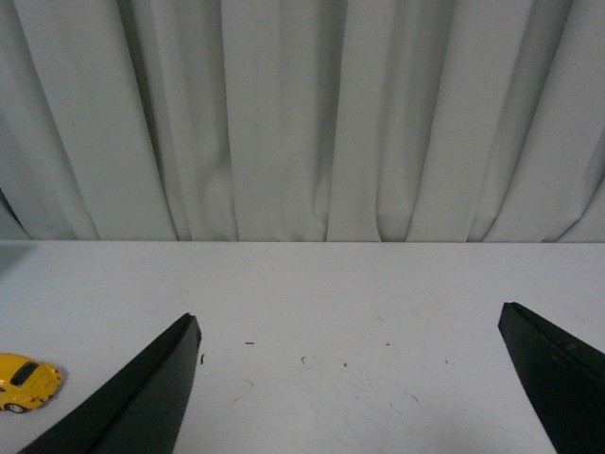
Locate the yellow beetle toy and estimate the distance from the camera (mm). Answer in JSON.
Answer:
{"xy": [27, 381], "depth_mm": 343}

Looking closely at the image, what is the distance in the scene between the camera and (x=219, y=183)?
0.571 metres

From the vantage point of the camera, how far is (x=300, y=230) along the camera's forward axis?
0.605 meters

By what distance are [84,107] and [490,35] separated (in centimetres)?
50.1

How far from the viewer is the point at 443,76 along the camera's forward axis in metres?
0.447

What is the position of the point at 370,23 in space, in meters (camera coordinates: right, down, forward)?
(0.075, -0.232, 0.416)

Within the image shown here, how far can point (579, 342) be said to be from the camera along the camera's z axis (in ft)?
0.261

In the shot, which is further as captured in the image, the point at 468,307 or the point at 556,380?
the point at 468,307

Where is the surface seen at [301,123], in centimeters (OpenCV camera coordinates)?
(-0.2, -14.3, 49.8)

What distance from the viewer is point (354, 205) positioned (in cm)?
56.9

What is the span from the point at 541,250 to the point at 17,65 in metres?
0.784

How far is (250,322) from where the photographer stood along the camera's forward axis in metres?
0.466

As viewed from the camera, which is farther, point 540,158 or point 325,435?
point 540,158

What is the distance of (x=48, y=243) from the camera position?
621 mm

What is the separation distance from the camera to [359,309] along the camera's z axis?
19.02 inches

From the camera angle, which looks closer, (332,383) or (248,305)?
(332,383)

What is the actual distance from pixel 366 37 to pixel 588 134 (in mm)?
313

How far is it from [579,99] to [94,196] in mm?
674
